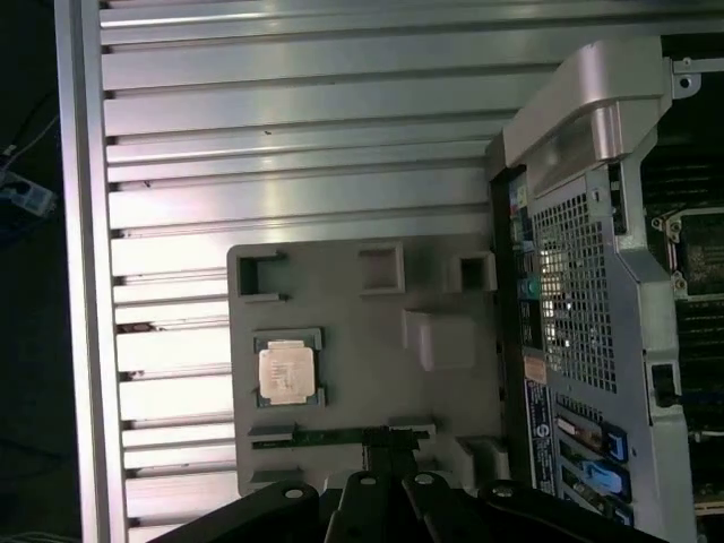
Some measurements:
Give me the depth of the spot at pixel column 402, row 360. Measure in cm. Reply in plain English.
Relative to the camera, the spot at pixel column 402, row 360 sits at a depth of 36.7 cm.

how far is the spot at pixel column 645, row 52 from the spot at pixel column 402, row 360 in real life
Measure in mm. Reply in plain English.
Measured in 3D, the distance from the spot at pixel column 402, row 360 to the spot at pixel column 645, row 52 is 256 mm.

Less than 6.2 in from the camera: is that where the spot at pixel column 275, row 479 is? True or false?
False

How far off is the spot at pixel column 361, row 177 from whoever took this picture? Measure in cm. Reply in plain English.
The range from the camera to the spot at pixel column 361, row 177 is 37.9 cm.

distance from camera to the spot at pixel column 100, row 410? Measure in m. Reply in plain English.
The distance between the lens and the spot at pixel column 100, row 410 is 0.366 m.

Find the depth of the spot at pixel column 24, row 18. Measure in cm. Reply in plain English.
Relative to the camera, the spot at pixel column 24, row 18 sits at a depth of 118.0 cm.

